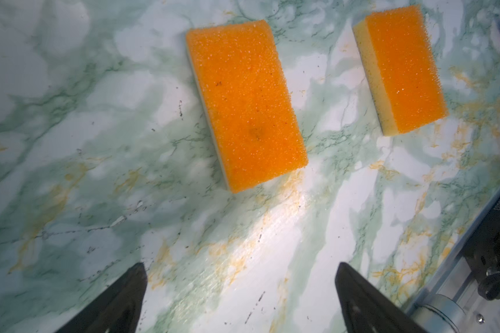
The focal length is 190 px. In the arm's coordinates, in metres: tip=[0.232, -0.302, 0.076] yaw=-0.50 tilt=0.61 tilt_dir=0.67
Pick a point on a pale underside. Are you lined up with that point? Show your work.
Pale underside: pixel (204, 102)
Where the gripper would land, going straight down: (216, 235)
Offset right in the image: about -0.012 m
Offset up in the image: about 0.096 m
Image right, in the arm's axes = (cos(yaw), sin(yaw)) = (cos(-0.50), sin(-0.50)) = (0.878, -0.479)
Image up, in the arm's axes = (-sin(yaw), cos(yaw)) = (0.479, 0.878)
Move = offset right * image right + offset up * image up = -0.012 * (0.878, -0.479) + 0.096 * (0.479, 0.878) = (0.035, 0.090) m
New position = tip + move = (0.232, -0.302) + (0.035, 0.090) = (0.267, -0.212) m
Length of the move = sqrt(0.035^2 + 0.090^2) = 0.097 m
Lined up (within 0.02 m)? 0.097 >= 0.02, so no
